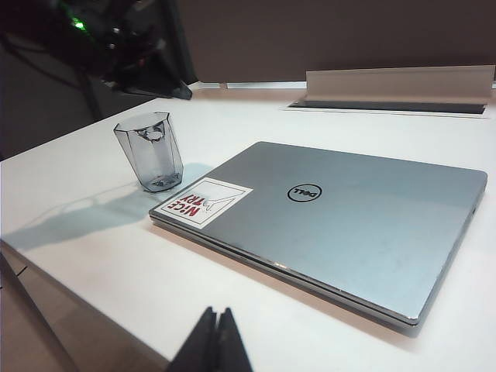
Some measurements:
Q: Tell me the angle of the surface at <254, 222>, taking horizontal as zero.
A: 1 deg
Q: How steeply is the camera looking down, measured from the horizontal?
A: 28 deg
